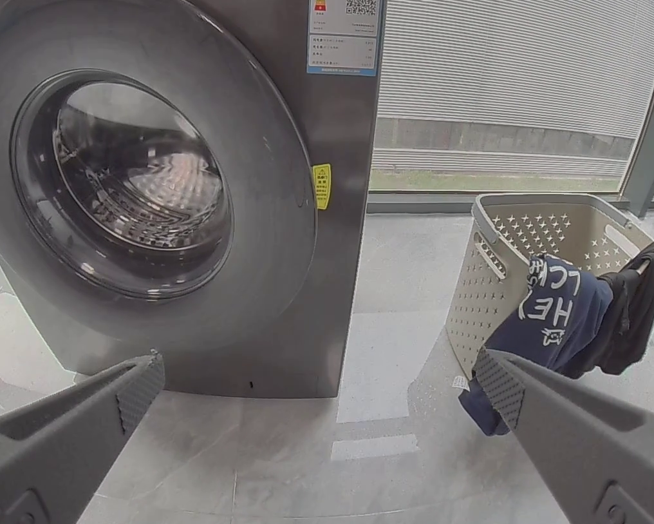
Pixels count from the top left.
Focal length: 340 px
Input: What is the distance between the camera and pixel <545, 95>, in cm?
Output: Looks like 106.7 centimetres.
Input: What distance is there between pixel <345, 33> and pixel <258, 347>, in cm?
Output: My estimate is 46.1 centimetres.
Input: Is it the case that pixel <371, 395> is closer to the camera than pixel <345, 33>? Answer yes or no.
Output: no
Input: Which is nearest the camera out of pixel <84, 111> and pixel <262, 452>?
Output: It looks like pixel <84, 111> is nearer.
Input: Please estimate how far pixel <543, 392> lies from pixel <262, 452>. (Unit: cm)
Output: About 62.5 centimetres.
Input: How much distance separates the camera from pixel <543, 392>, in cm?
Output: That's 7.4 centimetres.
